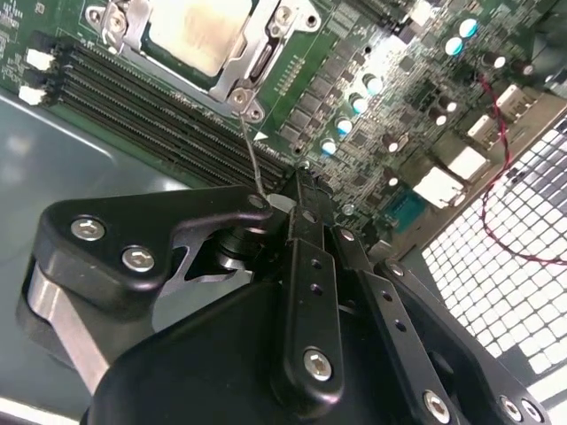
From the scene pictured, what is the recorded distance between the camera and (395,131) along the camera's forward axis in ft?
0.660

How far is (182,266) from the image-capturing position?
0.092 metres

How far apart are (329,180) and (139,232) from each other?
0.513 feet

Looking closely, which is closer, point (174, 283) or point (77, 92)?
point (174, 283)

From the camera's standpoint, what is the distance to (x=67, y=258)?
6.4 centimetres

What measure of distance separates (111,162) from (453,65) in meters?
0.197

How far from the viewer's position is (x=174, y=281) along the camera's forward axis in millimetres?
91

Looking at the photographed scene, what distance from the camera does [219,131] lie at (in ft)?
0.670

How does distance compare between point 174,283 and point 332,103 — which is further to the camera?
point 332,103

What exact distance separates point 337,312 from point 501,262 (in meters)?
0.110

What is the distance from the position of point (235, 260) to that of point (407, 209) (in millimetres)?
144

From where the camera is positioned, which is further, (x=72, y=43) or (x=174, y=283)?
(x=72, y=43)

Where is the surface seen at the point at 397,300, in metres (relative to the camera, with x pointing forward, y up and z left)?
(0.093, -0.024, -0.031)

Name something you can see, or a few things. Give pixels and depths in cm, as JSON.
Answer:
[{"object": "thin locking lever", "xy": [252, 155], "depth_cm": 20.7}, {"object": "closed cpu cover", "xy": [259, 54], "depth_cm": 17.8}]

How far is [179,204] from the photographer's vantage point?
0.091 metres

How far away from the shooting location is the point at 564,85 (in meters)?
0.160

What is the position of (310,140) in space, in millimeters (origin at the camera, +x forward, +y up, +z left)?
(206, 41, -17)

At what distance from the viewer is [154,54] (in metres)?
0.181
